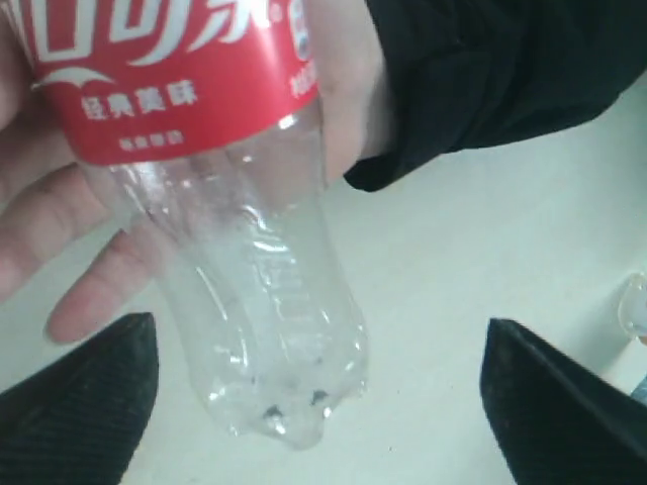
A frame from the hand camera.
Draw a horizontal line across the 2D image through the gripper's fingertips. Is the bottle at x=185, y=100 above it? yes
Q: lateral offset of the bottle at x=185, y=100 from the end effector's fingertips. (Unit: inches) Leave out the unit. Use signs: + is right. -1.1
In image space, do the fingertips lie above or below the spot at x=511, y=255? below
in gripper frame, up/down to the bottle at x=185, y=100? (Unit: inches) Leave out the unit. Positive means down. -2.4
